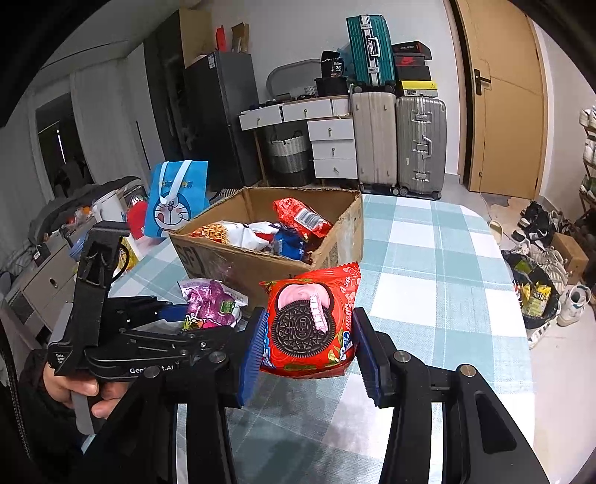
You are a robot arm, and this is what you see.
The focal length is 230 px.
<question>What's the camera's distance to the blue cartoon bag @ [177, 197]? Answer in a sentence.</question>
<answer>Its depth is about 63.9 centimeters.</answer>
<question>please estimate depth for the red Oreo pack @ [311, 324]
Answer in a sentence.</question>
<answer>It's roughly 10.7 centimeters from the lens.</answer>
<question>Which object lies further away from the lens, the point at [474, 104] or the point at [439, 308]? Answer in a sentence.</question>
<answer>The point at [474, 104] is more distant.</answer>
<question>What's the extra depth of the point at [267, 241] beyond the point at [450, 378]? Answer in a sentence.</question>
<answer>The gap is 22.0 centimeters.</answer>
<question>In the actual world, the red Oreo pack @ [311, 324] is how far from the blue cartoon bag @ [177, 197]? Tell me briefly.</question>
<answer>About 72.0 centimeters, straight-line.</answer>
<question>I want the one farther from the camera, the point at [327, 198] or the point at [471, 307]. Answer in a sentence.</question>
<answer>That's the point at [327, 198].</answer>
